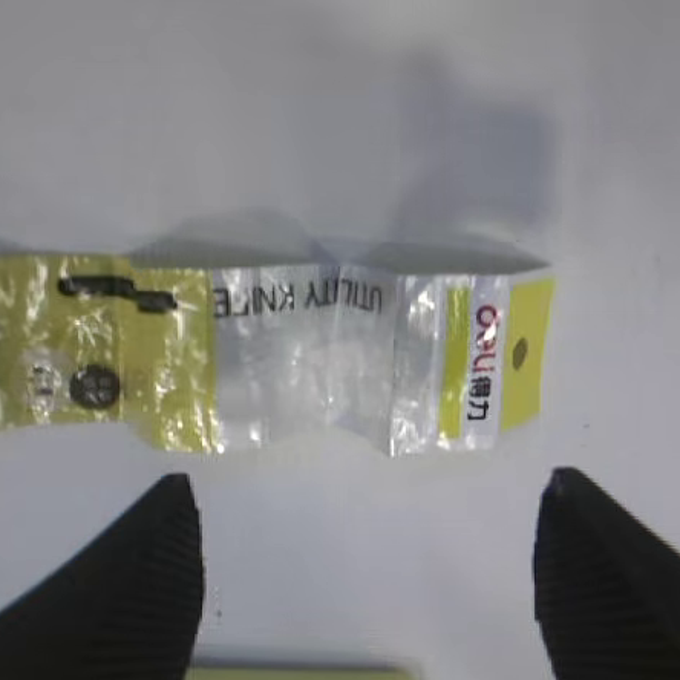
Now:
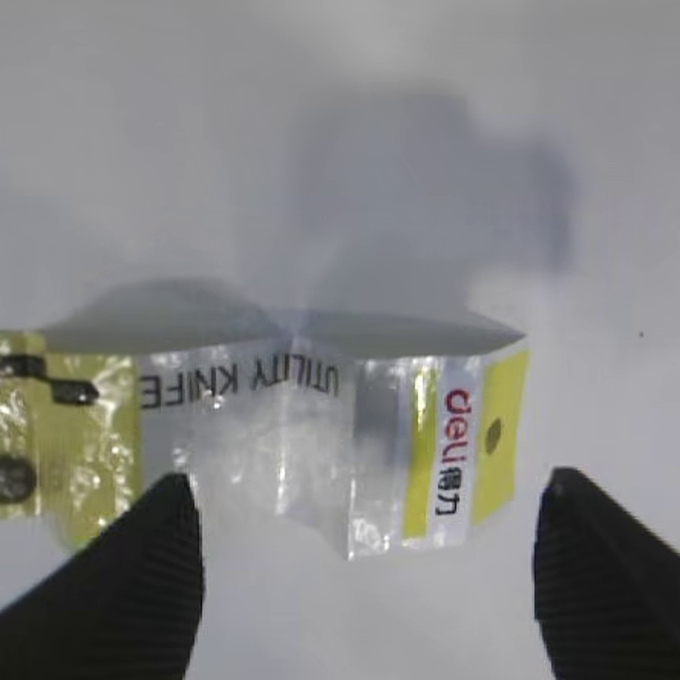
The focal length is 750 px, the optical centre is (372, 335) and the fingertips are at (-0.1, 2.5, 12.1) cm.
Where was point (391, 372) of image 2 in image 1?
[427, 290]
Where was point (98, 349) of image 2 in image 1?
[177, 266]
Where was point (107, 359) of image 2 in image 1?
[185, 271]
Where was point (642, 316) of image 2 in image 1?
[656, 247]
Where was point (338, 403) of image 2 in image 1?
[381, 320]
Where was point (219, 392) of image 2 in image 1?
[279, 308]
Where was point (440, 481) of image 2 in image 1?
[471, 389]
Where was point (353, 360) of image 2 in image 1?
[394, 280]
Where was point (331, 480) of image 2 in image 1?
[375, 390]
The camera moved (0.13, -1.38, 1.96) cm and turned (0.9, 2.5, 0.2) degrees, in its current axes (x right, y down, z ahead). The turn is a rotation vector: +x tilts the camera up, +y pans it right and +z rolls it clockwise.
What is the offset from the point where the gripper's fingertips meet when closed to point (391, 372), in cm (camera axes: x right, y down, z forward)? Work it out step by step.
Same point in image 1: (427, 290)
Lens distortion: small
Without the rotation = (427, 290) rotated by (-0.9, -2.5, -0.2) degrees = (394, 302)
Disparity in y = 302 - 372 = -70 px
Pixels from centre = 302 - 335 = -33 px
Depth = (focal length · move down - pixels from centre · move ahead) / disparity = (750 · (-1.38) - (-33) · 1.96) / (-70) = (-1035 - (-64.68)) / (-70) = -970.32 / (-70) = 13.9 cm
Right of the camera = (x - centre x) · depth / focal length = (391 - 372) · 13.9 / 750 = 0.4 cm
Down from the camera = (y - centre y) · depth / focal length = (372 - 335) · 13.9 / 750 = 0.7 cm
From the fingertips = (right, down, depth) - fingertips = (0.4, 0.7, 13.9) - (-0.1, 2.5, 12.1) = (0.5, -1.8, 1.8) cm
Would the fingertips close on that exact spot? no
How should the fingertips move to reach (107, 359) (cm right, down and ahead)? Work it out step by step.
Same point in image 1: (185, 271)
Lens distortion: small
Without the rotation = (185, 271) rotated by (-0.9, -2.5, -0.2) degrees = (150, 283)
Disparity in y = 283 - 359 = -76 px
Pixels from centre = 283 - 335 = -52 px
Depth = (focal length · move down - pixels from centre · move ahead) / disparity = (750 · (-1.38) - (-52) · 1.96) / (-76) = (-1035 - (-101.92)) / (-76) = -933.08 / (-76) = 12.3 cm
Right of the camera = (x - centre x) · depth / focal length = (107 - 372) · 12.3 / 750 = -4.3 cm
Down from the camera = (y - centre y) · depth / focal length = (359 - 335) · 12.3 / 750 = 0.4 cm
From the fingertips = (right, down, depth) - fingertips = (-4.3, 0.4, 12.3) - (-0.1, 2.5, 12.1) = (-4.2, -2.1, 0.2) cm
Would the fingertips close on that exact spot? no
